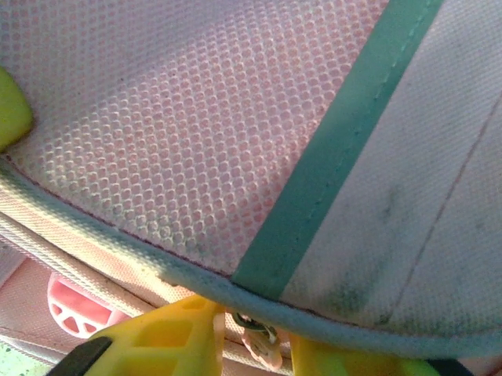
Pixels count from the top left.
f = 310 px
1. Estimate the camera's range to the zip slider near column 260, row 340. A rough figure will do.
3in
